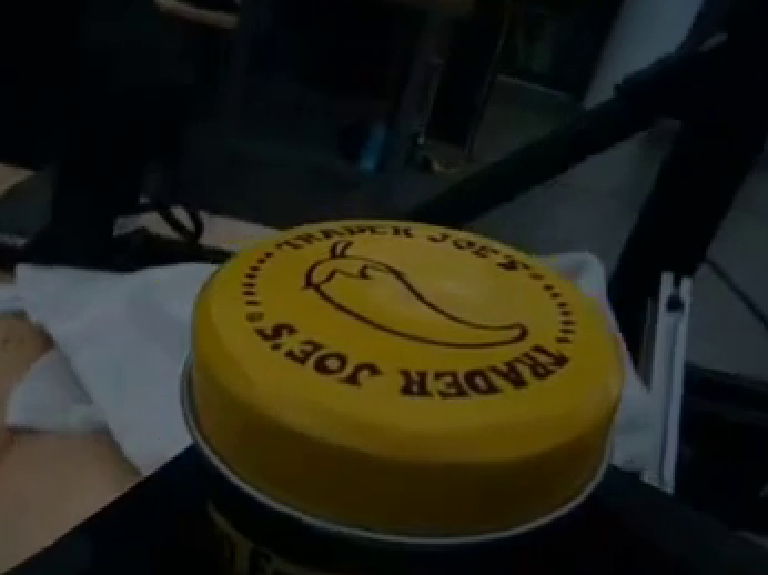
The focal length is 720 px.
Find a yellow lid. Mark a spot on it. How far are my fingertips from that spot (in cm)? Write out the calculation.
Where the fingertips would meet: at (373, 474), depth ≈ 11.0 cm
Yellow lid: at (407, 374), depth ≈ 6.8 cm
Ahead = object depth - fingertip depth = 6.8 - 11.0 = -4.2 cm
Right of the fingertips ≈ -0.1 cm
Down from the fingertips ≈ -1.7 cm
Distance = √(ahead² + right² + down²) = √((-4.2)² + (-0.1)² + (-1.7)²) = 4.5 cm
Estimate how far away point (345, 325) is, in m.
0.073
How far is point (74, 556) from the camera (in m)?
0.068
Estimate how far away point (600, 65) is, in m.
4.165
